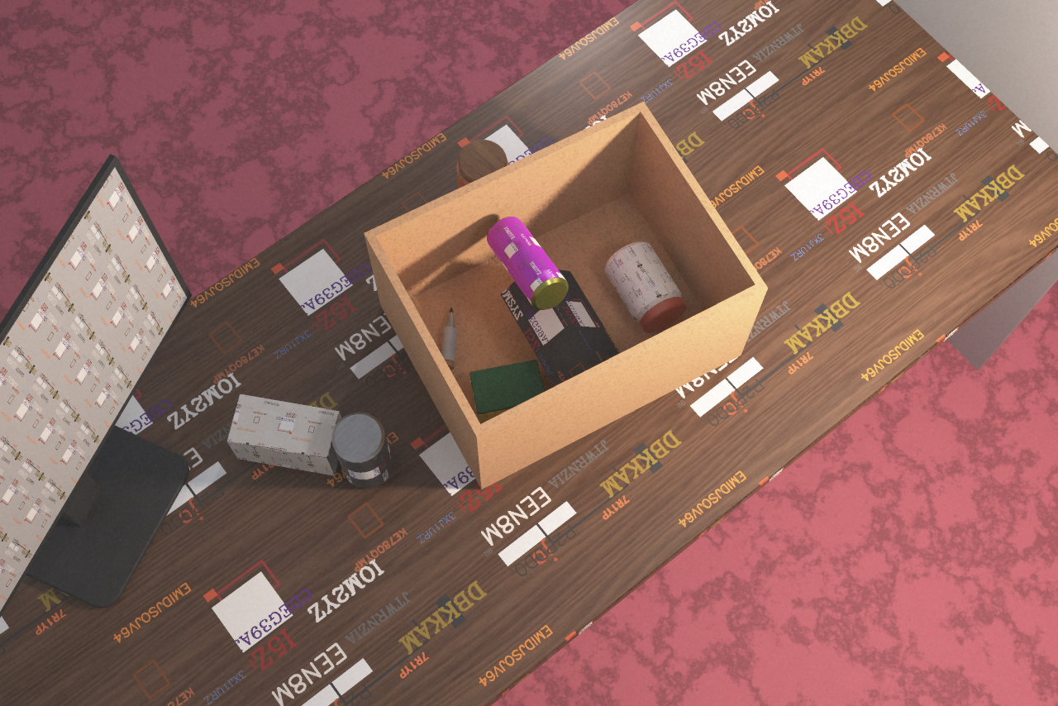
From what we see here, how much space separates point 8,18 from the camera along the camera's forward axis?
2.81 metres

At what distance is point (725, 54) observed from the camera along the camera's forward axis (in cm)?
203.6

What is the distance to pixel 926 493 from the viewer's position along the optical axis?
8.015ft

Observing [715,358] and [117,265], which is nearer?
[117,265]

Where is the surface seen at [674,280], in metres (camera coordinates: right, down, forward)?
(0.202, -0.101, 1.892)

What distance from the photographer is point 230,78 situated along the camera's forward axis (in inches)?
108.76

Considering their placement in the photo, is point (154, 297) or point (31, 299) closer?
point (31, 299)

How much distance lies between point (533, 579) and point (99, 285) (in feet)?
2.12

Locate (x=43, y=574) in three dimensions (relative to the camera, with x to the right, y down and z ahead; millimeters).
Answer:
(-617, 282, 1725)

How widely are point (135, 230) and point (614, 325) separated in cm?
65.8

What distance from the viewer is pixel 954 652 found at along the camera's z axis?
233.7 centimetres

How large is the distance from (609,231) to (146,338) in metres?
0.65

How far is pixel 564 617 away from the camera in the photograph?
1.72 m

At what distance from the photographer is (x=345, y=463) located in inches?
66.38

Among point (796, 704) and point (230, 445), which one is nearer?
point (230, 445)

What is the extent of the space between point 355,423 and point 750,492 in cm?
52.6

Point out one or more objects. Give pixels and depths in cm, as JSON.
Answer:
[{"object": "box", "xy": [284, 434], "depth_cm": 172.8}]

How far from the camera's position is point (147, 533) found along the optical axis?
5.728 feet
